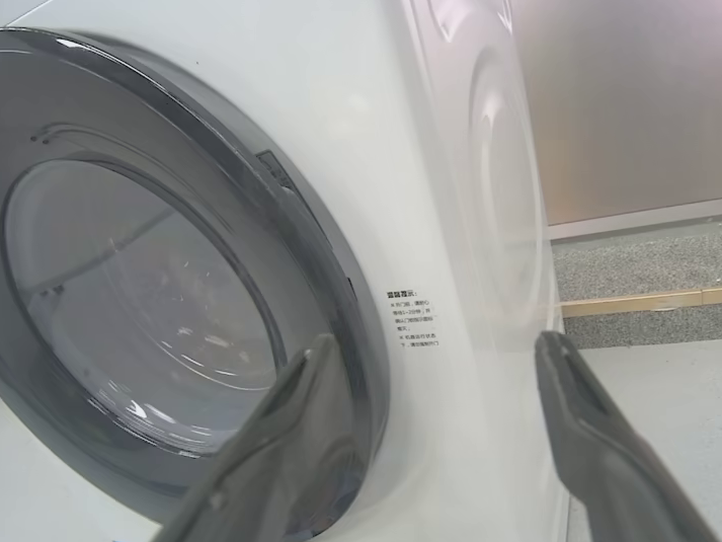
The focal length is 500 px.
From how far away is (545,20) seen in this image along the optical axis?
107.7 centimetres

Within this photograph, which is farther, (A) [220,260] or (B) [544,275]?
(B) [544,275]

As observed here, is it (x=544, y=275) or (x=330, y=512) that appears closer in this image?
(x=330, y=512)

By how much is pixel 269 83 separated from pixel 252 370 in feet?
0.965

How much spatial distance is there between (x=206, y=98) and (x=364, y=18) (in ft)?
0.410

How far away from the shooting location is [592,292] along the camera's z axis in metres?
1.001

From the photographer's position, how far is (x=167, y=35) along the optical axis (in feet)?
1.181

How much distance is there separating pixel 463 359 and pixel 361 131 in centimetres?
17.9

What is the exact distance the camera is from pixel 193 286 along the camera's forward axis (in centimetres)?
50.8

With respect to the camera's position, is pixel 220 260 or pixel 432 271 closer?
pixel 432 271

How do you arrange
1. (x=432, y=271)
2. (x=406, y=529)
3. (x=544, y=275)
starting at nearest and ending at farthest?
1. (x=432, y=271)
2. (x=406, y=529)
3. (x=544, y=275)

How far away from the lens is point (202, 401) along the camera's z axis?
1.918 ft

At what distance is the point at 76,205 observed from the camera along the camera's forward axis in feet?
1.626

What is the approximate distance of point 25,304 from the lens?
0.577 meters

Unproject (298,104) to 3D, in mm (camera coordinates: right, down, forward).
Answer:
(-41, -109, 337)

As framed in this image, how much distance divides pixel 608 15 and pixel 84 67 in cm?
107.6

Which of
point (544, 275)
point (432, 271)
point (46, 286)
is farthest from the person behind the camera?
point (544, 275)

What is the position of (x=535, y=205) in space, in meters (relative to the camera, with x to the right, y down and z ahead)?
(0.233, -0.089, 0.646)

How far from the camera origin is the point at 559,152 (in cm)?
119.0

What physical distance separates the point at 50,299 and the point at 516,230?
0.508 metres

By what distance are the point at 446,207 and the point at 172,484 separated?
16.50 inches

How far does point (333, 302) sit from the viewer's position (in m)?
0.354

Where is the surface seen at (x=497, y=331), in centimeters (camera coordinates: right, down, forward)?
(12.1, 5.4, 43.1)
